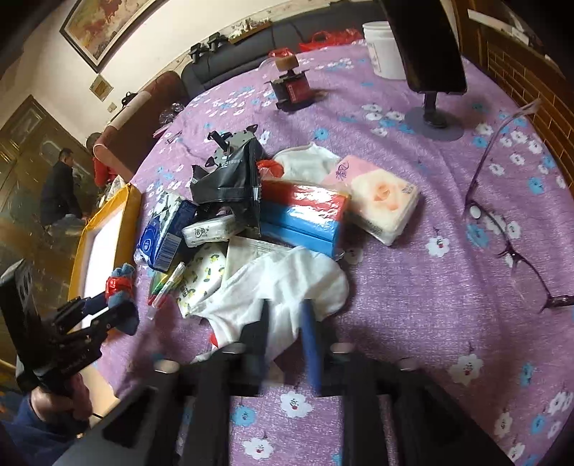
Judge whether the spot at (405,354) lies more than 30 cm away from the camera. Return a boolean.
False
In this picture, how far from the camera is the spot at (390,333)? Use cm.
13.9 cm.
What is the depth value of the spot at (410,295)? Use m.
0.143 m.
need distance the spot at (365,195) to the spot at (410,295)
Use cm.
8.5 cm.
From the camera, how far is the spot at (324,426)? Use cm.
12.4 cm.
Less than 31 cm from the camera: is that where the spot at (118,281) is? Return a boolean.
True
